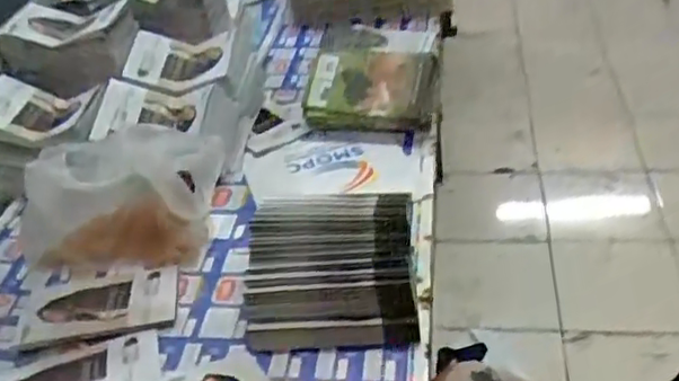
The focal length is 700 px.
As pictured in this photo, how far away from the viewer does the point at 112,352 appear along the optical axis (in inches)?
29.42

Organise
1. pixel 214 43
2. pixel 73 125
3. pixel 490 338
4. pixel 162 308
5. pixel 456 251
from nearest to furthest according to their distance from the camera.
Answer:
1. pixel 162 308
2. pixel 73 125
3. pixel 214 43
4. pixel 490 338
5. pixel 456 251

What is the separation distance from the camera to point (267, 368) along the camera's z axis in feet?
2.381

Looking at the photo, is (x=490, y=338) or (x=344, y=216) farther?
(x=490, y=338)

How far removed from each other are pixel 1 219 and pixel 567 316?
1.214 meters

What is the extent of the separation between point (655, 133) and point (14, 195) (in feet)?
5.672

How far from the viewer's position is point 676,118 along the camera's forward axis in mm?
2085

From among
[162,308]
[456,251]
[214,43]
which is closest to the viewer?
[162,308]

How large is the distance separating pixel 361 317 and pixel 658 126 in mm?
1620

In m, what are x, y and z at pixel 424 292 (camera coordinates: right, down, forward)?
(0.096, 0.115, 0.791)

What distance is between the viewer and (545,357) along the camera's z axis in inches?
61.67

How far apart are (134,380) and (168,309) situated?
11.1 cm

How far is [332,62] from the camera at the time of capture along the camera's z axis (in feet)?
3.457

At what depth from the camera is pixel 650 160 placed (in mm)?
1981

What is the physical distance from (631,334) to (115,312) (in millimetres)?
1211

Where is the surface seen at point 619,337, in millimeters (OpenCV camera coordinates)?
(628, 330, 1575)

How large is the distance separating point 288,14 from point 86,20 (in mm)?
400

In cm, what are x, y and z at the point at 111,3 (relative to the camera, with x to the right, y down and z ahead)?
(-37.6, -30.8, 115.9)

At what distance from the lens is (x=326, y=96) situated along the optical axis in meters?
1.036

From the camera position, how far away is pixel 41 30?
1.133 metres

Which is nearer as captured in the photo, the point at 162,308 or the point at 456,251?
the point at 162,308

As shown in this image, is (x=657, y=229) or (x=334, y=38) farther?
(x=657, y=229)

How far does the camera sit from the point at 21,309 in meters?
0.832
